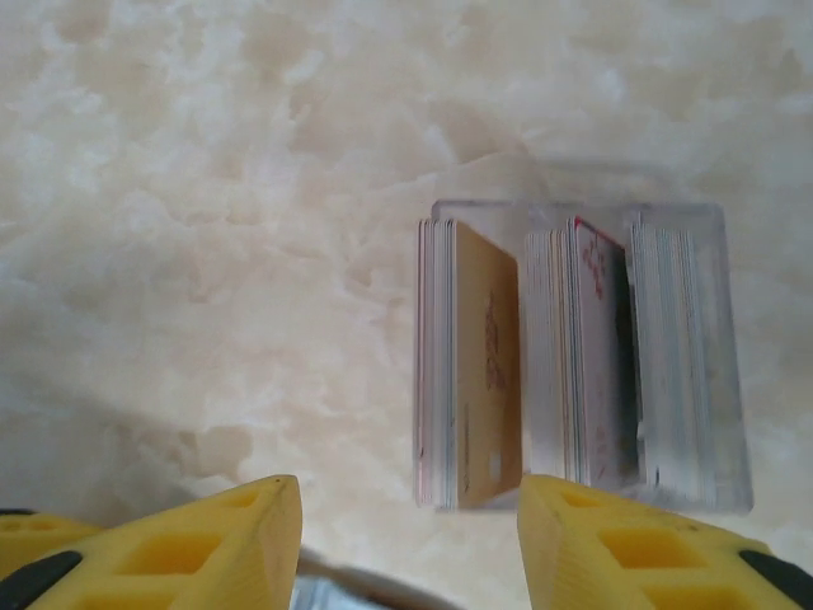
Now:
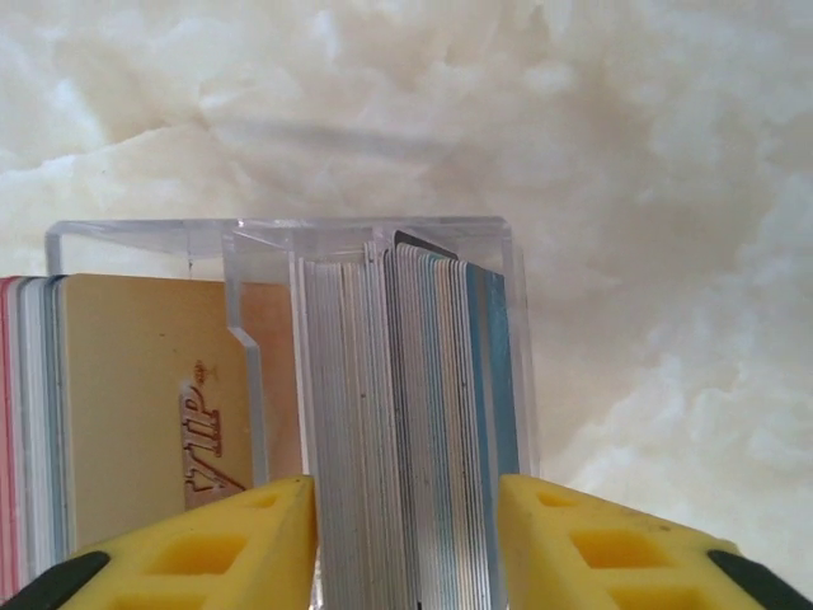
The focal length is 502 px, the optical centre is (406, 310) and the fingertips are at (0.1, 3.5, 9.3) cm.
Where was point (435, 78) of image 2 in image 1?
[699, 109]
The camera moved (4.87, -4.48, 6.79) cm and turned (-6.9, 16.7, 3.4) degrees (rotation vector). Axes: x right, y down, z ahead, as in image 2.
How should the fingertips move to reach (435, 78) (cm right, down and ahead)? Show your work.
In image 1: (699, 109)
Lens distortion: small
Without the rotation = (699, 109) rotated by (6.9, -16.7, -3.4) degrees = (525, 50)
Disparity in x = 525 - 435 = 90 px
Pixels from centre = 525 - 406 = 119 px
Depth = (focal length · move right - pixels from centre · move ahead) / disparity = (502 · 4.87 - 119 · 6.79) / 90 = (2444.74 - 808.01) / 90 = 1636.73 / 90 = 18.2 cm
Right of the camera = (x - centre x) · depth / focal length = (435 - 406) · 18.2 / 502 = 1.1 cm
Down from the camera = (y - centre y) · depth / focal length = (78 - 310) · 18.2 / 502 = -8.4 cm
From the fingertips = (right, down, depth) - fingertips = (1.1, -8.4, 18.2) - (0.1, 3.5, 9.3) = (1.0, -11.9, 8.9) cm
If I closed now, would that point be between the fingertips? no
